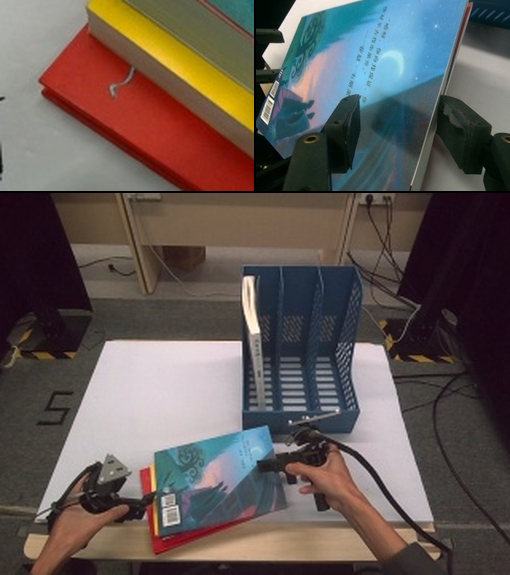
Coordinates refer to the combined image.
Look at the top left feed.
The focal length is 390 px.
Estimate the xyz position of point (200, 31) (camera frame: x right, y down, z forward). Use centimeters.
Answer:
(2.1, -1.8, 11.2)

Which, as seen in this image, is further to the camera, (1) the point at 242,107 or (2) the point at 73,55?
(2) the point at 73,55

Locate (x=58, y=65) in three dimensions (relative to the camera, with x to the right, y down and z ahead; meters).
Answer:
(-0.024, -0.011, 0.137)

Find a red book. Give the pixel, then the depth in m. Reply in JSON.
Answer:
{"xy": [161, 135], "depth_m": 0.126}

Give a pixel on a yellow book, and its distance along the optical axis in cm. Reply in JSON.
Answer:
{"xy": [188, 76], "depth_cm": 11.6}

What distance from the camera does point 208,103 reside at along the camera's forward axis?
11.7cm

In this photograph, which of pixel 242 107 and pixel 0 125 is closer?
pixel 242 107

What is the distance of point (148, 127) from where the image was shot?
0.127 meters

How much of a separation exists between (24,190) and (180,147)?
0.179ft

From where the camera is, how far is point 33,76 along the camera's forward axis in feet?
0.487

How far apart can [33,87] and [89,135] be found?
29mm

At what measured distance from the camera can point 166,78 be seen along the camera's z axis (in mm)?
123

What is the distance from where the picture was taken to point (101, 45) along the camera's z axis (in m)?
0.139

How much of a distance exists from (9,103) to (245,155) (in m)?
0.085

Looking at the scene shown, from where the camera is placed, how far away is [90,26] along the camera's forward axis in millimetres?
134

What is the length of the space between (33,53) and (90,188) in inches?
2.26

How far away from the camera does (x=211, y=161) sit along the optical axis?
12.3 cm

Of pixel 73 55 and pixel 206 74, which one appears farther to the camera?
pixel 73 55

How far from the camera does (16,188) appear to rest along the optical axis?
133mm
